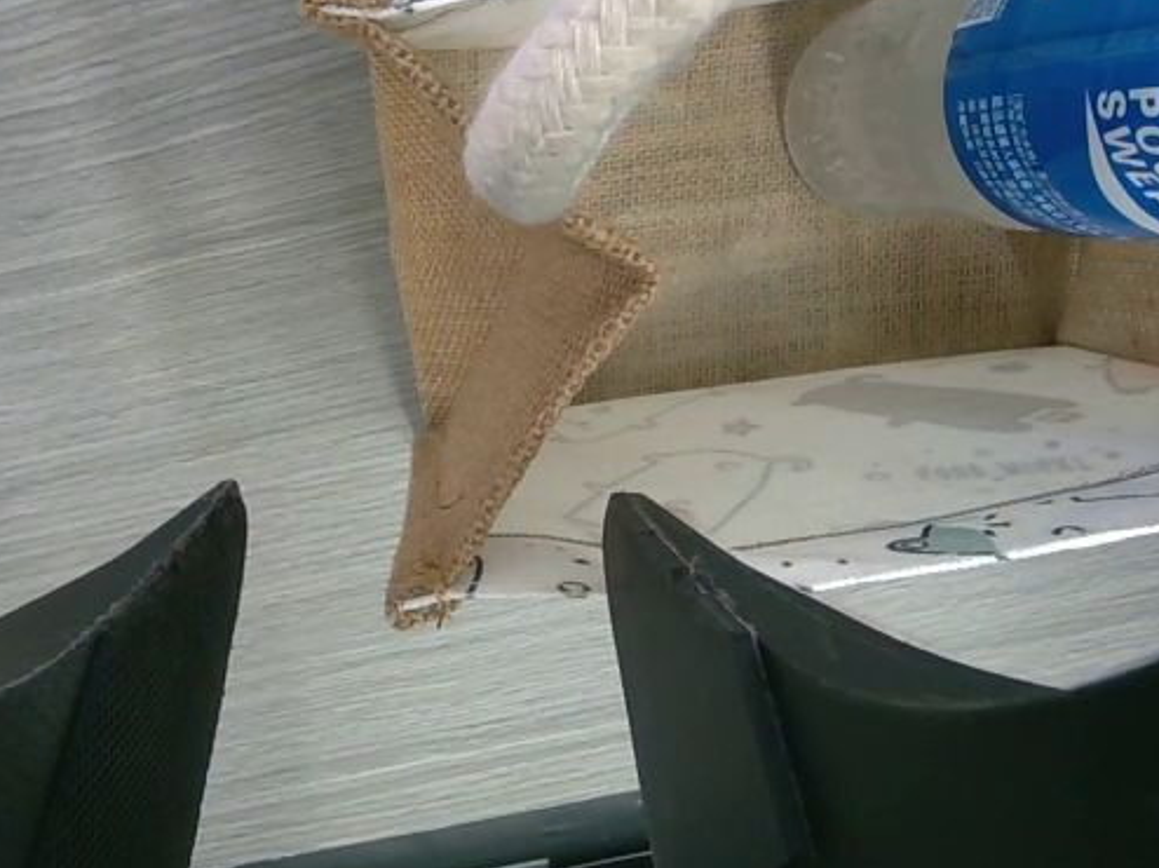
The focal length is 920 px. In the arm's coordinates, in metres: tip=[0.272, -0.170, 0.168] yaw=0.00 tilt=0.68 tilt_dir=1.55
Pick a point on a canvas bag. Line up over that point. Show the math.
Canvas bag: pixel (782, 282)
Where the gripper would land: (426, 355)
Offset right in the picture ≈ 0.113 m
Offset up in the picture ≈ 0.024 m
Picture right, in the arm's axes = (cos(yaw), sin(yaw)) = (cos(0.00), sin(0.00)) = (1.000, 0.000)
Picture up, in the arm's axes = (-sin(yaw), cos(yaw)) = (0.000, 1.000)
Move = offset right · picture right + offset up · picture up = 0.113 · (1.000, 0.000) + 0.024 · (0.000, 1.000) = (0.113, 0.024) m
Goal = tip + move = (0.272, -0.170) + (0.113, 0.024) = (0.385, -0.146) m
Length of the move = √(0.113² + 0.024²) = 0.116 m
Lined up already (within 0.02 m)? 0.116 ≥ 0.02, so no
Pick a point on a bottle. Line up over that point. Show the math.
Bottle: pixel (1026, 95)
Where the gripper would land: (426, 355)
Offset right in the picture ≈ 0.110 m
Offset up in the picture ≈ 0.068 m
Picture right, in the arm's axes = (cos(yaw), sin(yaw)) = (cos(0.00), sin(0.00)) = (1.000, 0.000)
Picture up, in the arm's axes = (-sin(yaw), cos(yaw)) = (0.000, 1.000)
Move = offset right · picture right + offset up · picture up = 0.110 · (1.000, 0.000) + 0.068 · (0.000, 1.000) = (0.110, 0.068) m
Goal = tip + move = (0.272, -0.170) + (0.110, 0.068) = (0.382, -0.102) m
Length of the move = √(0.110² + 0.068²) = 0.129 m
Lined up already (within 0.02 m)? 0.129 ≥ 0.02, so no
